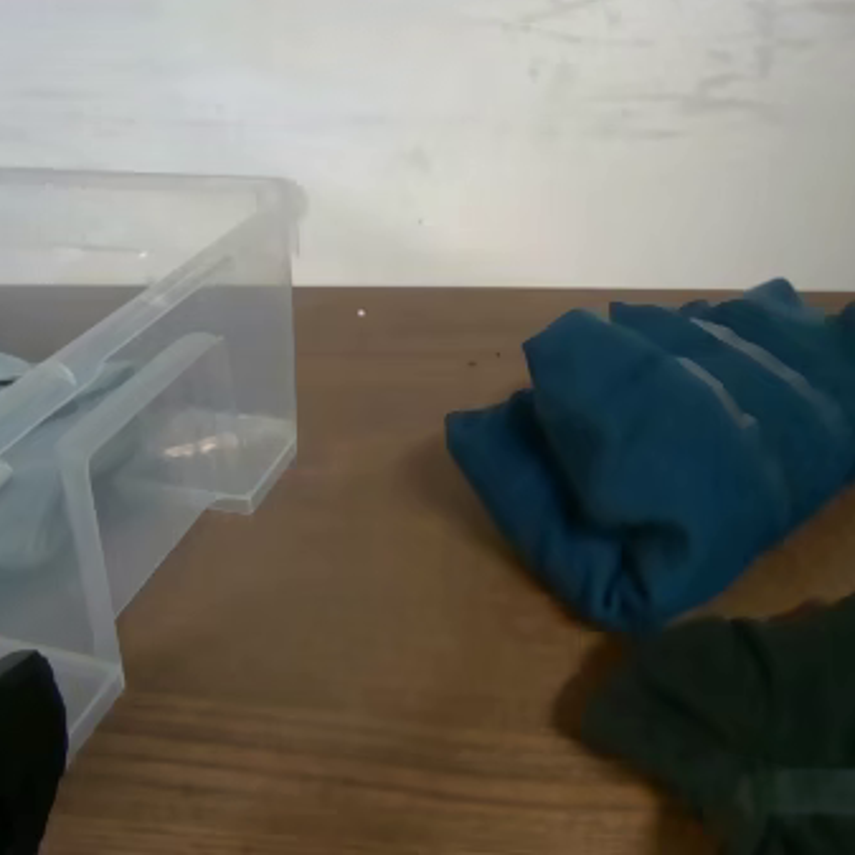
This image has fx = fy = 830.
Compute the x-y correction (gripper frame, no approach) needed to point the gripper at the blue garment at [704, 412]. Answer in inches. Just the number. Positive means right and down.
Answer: [3.6, 2.4]
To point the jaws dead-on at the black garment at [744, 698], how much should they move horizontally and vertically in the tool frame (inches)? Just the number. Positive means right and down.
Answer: [3.6, 4.8]
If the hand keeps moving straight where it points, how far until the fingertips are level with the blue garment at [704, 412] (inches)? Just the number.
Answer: 8.0
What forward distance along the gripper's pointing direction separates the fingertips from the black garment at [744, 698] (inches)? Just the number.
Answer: 4.8
